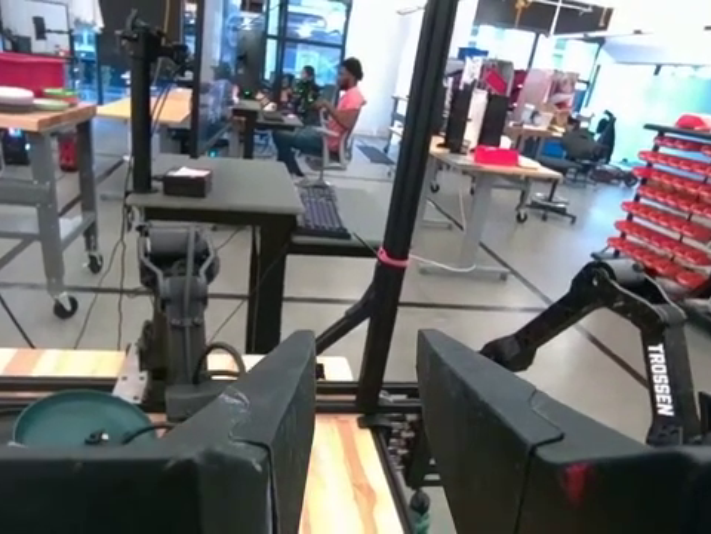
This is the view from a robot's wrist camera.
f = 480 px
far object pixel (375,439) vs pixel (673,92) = pixel (673,92)
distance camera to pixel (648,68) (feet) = 18.0
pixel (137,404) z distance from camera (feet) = 2.6
